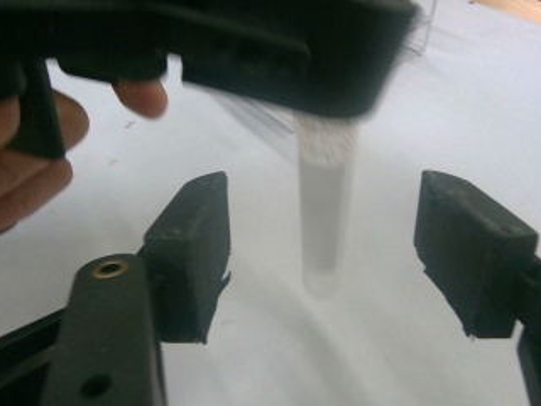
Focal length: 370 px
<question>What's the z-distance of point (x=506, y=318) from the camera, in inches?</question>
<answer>3.1</answer>
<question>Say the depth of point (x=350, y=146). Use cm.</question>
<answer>24.9</answer>
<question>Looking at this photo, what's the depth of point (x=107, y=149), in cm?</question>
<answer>27.4</answer>
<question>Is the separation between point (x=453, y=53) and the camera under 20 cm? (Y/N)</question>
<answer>N.</answer>
